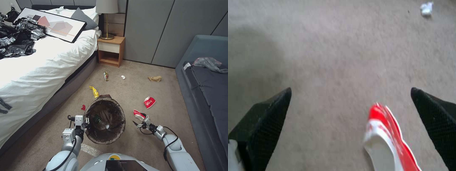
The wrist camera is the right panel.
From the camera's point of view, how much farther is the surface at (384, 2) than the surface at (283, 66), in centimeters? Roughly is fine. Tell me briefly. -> Measured from the camera, the surface at (384, 2) sits behind the surface at (283, 66) by 25 centimeters.
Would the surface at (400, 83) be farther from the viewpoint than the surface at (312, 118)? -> Yep
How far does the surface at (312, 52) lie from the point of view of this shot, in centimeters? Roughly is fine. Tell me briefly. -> Seen from the camera, the surface at (312, 52) lies at a depth of 34 centimeters.
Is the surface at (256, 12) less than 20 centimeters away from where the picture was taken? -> Nope
